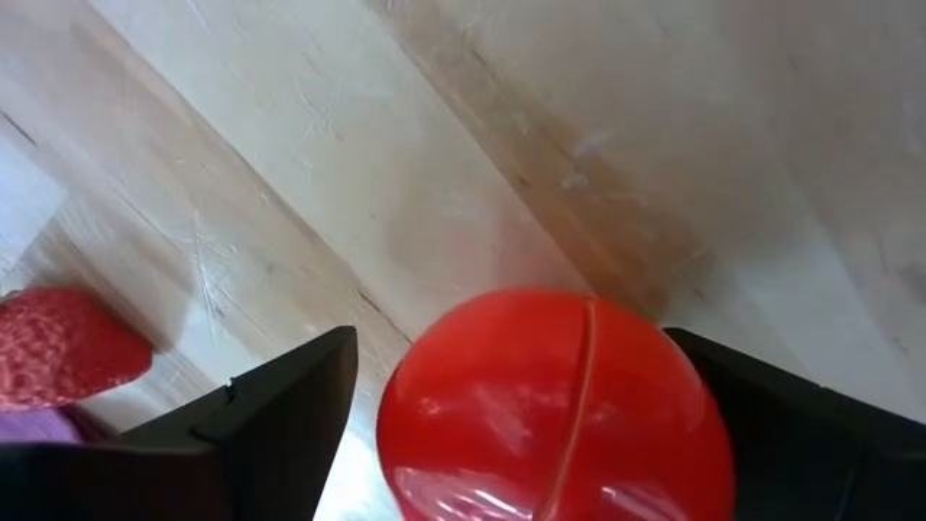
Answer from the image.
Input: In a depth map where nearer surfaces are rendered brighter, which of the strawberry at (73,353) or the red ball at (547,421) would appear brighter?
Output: the red ball
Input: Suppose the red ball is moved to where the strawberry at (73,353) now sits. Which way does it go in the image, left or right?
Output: left
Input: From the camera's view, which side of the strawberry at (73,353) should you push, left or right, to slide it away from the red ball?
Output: right
